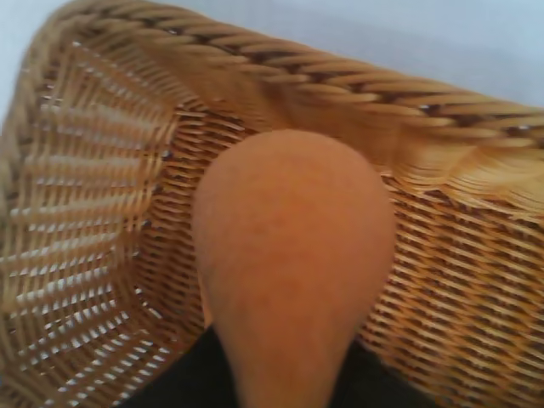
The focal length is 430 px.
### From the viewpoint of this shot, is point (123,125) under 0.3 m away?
yes

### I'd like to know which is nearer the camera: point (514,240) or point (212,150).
point (514,240)

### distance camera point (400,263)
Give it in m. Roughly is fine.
~0.22 m

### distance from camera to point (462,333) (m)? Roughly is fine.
~0.21 m

